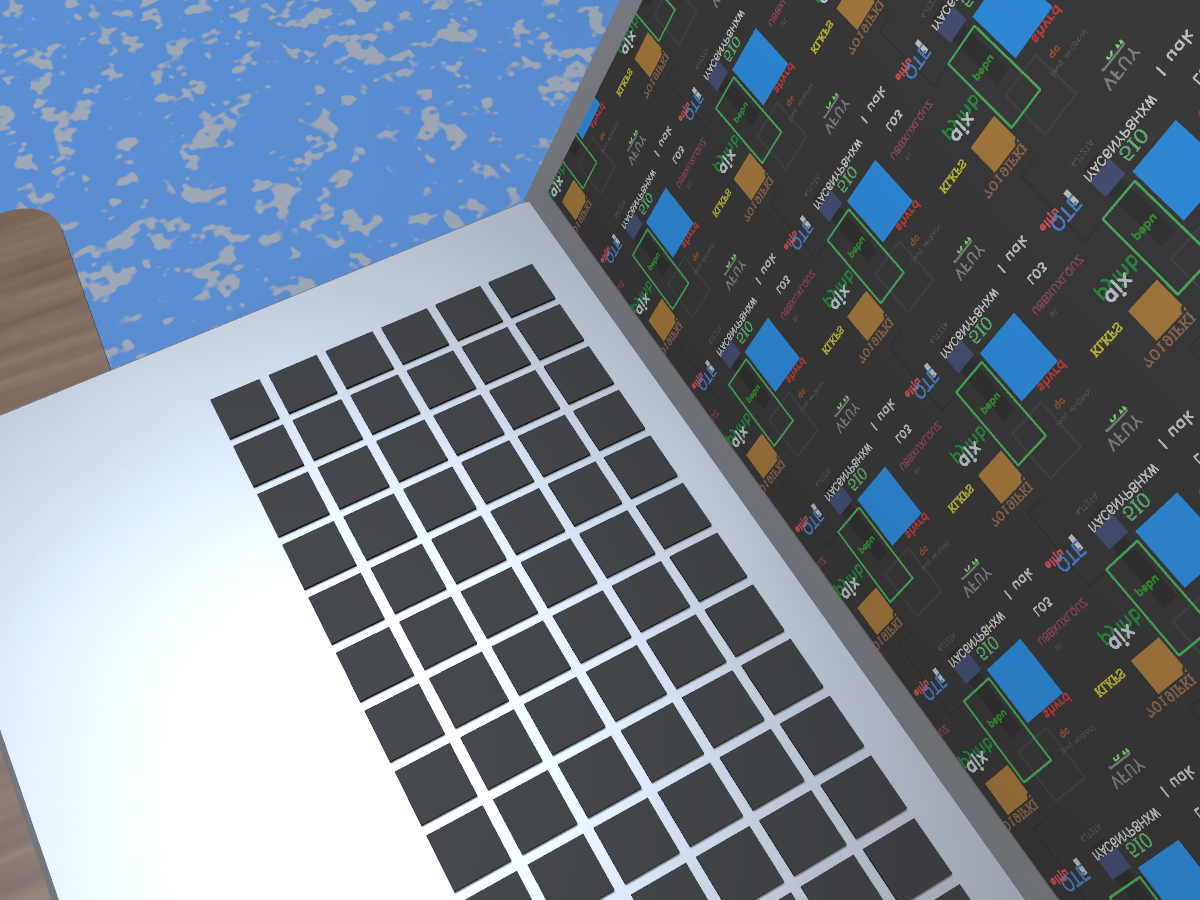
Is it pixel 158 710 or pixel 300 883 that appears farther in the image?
pixel 158 710

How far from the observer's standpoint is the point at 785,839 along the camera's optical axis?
1.115ft

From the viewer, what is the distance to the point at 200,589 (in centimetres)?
37.5

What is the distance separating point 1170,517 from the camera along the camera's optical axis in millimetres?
291

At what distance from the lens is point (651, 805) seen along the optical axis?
344mm

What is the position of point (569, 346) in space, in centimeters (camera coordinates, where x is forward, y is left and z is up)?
(42.1, 1.0, 3.3)

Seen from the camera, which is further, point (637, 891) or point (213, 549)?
point (213, 549)

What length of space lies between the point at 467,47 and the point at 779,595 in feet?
0.850

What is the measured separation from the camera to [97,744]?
0.351 metres

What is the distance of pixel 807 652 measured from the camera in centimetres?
36.8

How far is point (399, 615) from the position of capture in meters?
0.372

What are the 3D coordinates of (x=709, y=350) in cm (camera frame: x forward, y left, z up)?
(39.5, -3.2, 2.9)

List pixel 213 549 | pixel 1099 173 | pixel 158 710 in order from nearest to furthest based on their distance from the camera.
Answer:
pixel 1099 173 → pixel 158 710 → pixel 213 549

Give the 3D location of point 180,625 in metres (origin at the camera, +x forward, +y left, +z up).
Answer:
(0.370, 0.116, -0.048)

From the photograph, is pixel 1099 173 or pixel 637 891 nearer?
pixel 1099 173

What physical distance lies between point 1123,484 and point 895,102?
0.358 ft

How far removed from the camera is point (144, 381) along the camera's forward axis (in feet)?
1.353

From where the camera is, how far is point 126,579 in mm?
377

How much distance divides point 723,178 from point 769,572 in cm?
11.3

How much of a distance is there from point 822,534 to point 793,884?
0.093 metres

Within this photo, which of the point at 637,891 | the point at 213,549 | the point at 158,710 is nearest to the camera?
the point at 637,891

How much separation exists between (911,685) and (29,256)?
1.048 feet

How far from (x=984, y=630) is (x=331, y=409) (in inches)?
7.89
